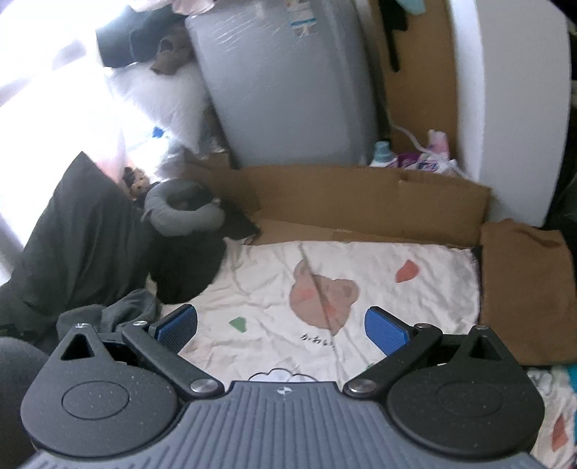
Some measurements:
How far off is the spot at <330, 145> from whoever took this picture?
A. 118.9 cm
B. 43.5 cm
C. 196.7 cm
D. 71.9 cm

D

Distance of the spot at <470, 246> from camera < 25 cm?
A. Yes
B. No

B

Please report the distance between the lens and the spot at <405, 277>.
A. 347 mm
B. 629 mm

B

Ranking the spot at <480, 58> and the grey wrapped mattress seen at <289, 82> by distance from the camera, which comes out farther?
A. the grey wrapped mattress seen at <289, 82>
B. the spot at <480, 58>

A

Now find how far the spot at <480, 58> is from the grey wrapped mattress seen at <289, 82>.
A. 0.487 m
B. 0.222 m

A

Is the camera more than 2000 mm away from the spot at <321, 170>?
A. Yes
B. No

B

